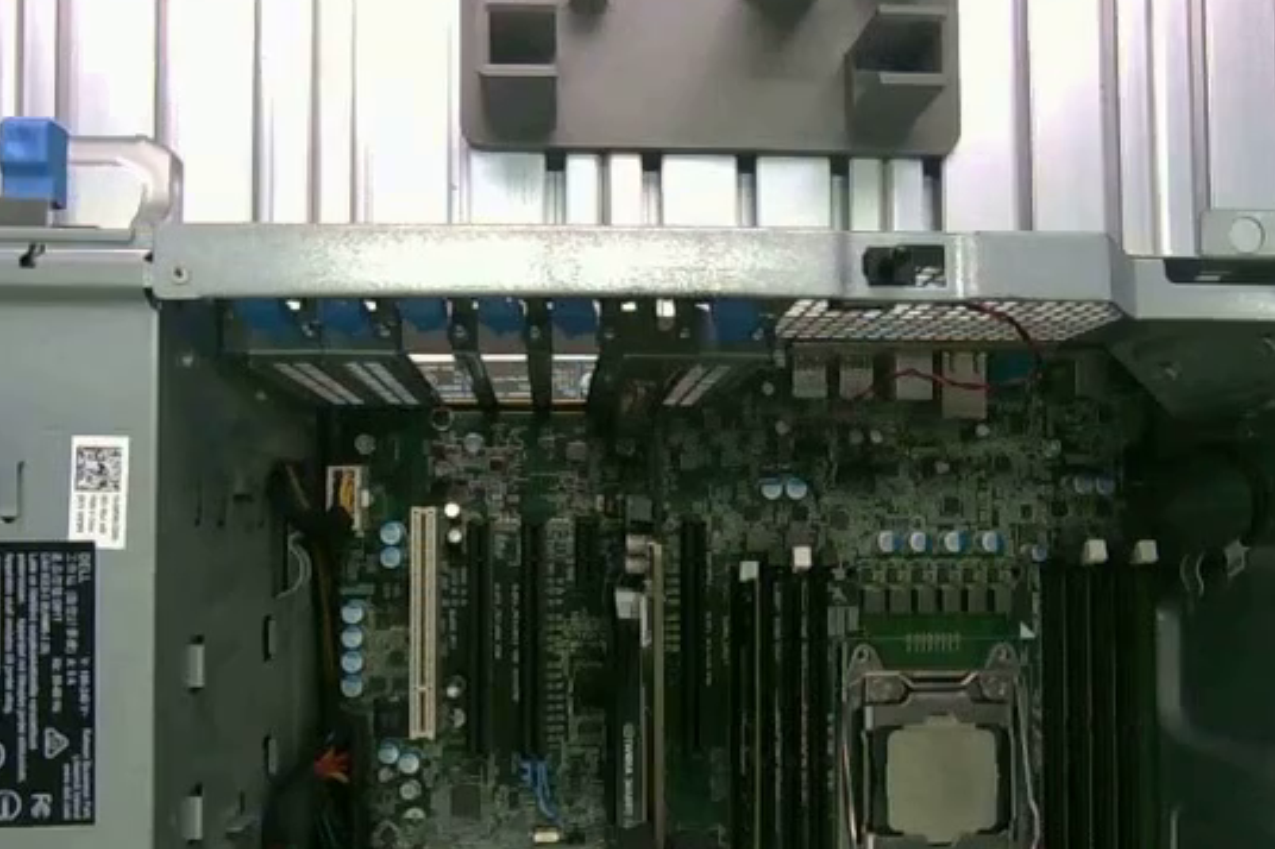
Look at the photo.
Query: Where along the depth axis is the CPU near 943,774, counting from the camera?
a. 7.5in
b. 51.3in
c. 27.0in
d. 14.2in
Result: d. 14.2in
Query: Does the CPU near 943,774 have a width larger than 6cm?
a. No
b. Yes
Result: a. No
